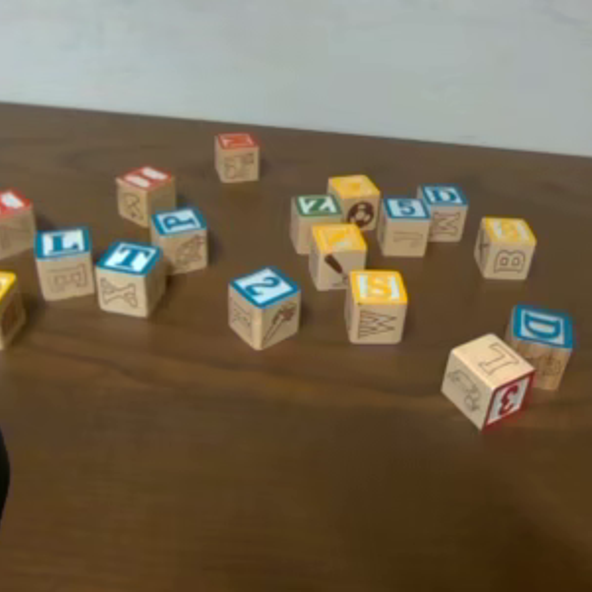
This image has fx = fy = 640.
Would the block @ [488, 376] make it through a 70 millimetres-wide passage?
Yes.
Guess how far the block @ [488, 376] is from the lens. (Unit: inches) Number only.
11.7
